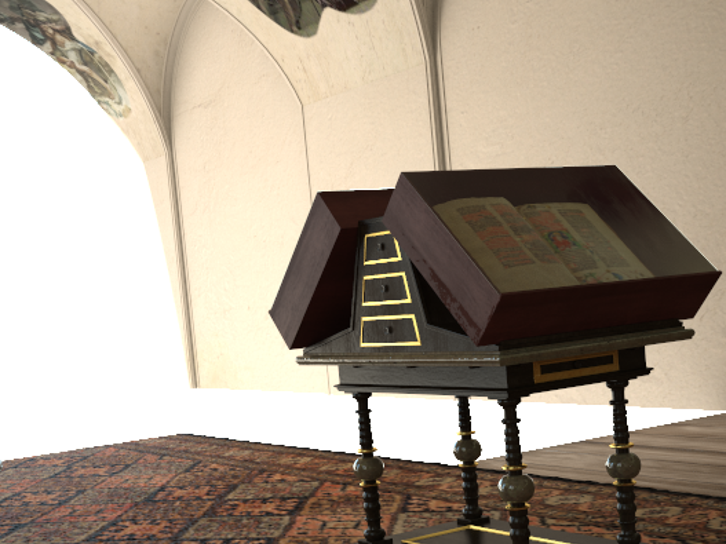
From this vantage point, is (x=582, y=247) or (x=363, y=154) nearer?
(x=582, y=247)

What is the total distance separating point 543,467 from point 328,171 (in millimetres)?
8762

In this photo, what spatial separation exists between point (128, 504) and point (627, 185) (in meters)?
5.06

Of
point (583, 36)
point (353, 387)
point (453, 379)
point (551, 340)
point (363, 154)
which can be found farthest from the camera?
point (363, 154)

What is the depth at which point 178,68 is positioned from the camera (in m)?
21.4

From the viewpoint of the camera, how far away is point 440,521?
7437 mm

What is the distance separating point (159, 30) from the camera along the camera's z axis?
21.0 metres

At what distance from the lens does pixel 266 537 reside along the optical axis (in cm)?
740

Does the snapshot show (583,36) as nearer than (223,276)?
Yes

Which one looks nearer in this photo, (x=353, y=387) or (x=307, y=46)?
(x=353, y=387)

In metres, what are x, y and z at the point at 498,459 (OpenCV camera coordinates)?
(1.11, 1.54, 9.97)

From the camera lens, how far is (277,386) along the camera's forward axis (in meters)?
19.3

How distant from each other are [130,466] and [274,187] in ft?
26.5

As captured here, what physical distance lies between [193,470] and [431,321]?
19.7ft

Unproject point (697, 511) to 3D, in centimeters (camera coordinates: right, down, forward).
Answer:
(195, 139, 702)

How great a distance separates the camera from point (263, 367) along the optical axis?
64.4ft

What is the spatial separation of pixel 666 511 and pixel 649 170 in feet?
19.5

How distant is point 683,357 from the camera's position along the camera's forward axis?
479 inches

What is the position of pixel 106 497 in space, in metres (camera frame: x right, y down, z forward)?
(-2.05, 1.80, 9.63)

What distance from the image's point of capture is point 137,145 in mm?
22699

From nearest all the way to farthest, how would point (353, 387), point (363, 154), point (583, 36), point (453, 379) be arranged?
point (453, 379)
point (353, 387)
point (583, 36)
point (363, 154)

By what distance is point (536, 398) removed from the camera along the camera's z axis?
14079 mm

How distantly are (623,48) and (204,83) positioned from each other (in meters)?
9.59
